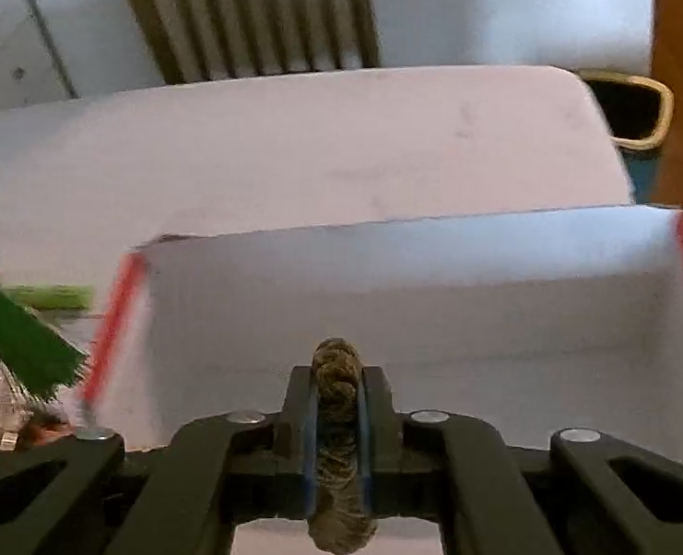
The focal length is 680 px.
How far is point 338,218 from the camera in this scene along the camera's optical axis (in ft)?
1.599

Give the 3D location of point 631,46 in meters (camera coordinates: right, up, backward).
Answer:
(0.584, 0.451, -1.221)

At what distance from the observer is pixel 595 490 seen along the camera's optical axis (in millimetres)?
71

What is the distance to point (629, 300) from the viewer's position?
332mm

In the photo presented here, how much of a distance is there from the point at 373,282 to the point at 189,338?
11.7cm

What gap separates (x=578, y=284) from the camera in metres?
0.329

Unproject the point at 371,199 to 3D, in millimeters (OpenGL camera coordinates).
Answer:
(22, 56, -494)

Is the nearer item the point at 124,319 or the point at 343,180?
the point at 124,319

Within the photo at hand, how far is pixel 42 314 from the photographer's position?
46.2 cm

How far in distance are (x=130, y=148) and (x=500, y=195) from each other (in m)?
0.327

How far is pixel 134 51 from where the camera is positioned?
4.373ft

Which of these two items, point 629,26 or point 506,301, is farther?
point 629,26

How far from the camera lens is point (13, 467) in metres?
0.076

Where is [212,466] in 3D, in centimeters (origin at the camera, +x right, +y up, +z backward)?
(-1.6, -2.3, -8.1)

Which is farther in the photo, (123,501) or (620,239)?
(620,239)

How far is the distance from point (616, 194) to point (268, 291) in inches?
10.58

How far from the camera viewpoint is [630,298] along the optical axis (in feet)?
1.083

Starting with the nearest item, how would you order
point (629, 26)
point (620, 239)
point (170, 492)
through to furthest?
point (170, 492)
point (620, 239)
point (629, 26)

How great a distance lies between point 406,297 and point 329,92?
0.297m

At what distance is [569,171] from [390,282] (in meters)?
0.214

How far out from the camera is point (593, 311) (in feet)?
1.119

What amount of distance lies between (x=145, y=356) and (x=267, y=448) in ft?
0.926

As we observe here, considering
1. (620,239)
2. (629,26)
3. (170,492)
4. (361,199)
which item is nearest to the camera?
(170,492)
